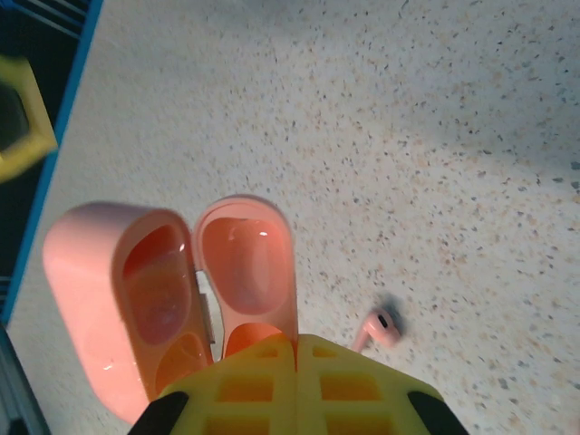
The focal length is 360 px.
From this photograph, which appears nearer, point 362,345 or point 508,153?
point 508,153

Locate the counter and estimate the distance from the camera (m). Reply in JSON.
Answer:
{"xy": [435, 136], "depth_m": 0.199}

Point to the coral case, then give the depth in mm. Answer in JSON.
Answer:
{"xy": [101, 300], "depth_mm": 68}

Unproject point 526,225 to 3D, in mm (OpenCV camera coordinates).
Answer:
(112, 2, 167)

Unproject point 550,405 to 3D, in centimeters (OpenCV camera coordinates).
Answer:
(11.3, 8.1, 15.3)

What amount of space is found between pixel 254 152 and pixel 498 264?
0.188 meters

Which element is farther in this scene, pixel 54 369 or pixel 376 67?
pixel 54 369

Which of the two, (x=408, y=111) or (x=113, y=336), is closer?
(x=113, y=336)

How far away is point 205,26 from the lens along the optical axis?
0.347 m

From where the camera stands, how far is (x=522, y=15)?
0.180m

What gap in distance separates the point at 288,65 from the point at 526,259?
208mm

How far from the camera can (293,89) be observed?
267 mm

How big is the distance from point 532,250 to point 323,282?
116mm

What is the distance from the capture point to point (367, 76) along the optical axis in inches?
9.06

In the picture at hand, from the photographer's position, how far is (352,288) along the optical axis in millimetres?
217

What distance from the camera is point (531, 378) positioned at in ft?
0.520

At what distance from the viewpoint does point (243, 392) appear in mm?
72

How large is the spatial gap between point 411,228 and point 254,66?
0.192 meters

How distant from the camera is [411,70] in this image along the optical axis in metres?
0.212
